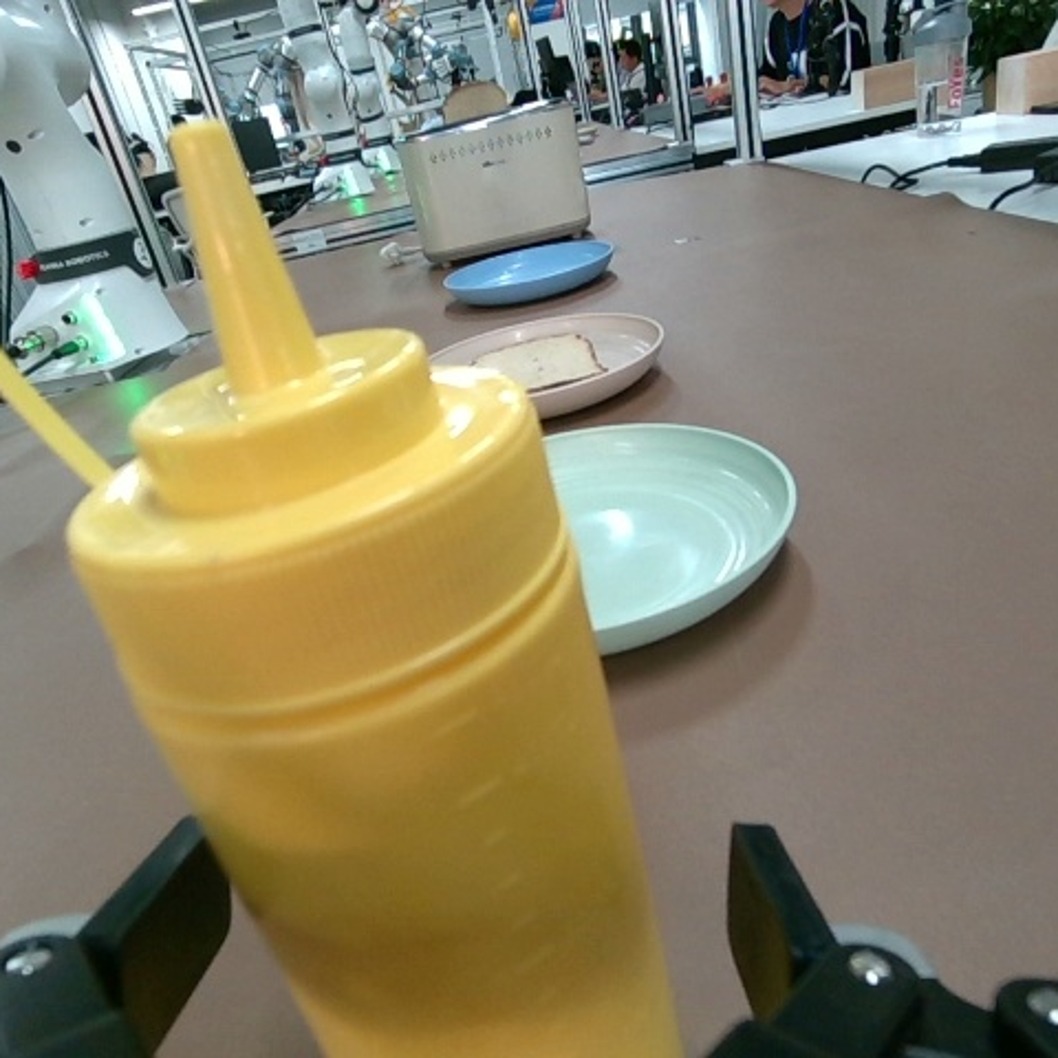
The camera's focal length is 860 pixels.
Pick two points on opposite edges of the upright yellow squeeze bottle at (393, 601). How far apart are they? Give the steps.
Actual span ~ 5.6 cm
Edges: (125, 679), (574, 549)
Span in pixels = sqrt((574 - 125)**2 + (679 - 549)**2) = 467 px
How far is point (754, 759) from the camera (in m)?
0.269
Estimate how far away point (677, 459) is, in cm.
44.4
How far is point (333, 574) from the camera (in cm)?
8.6
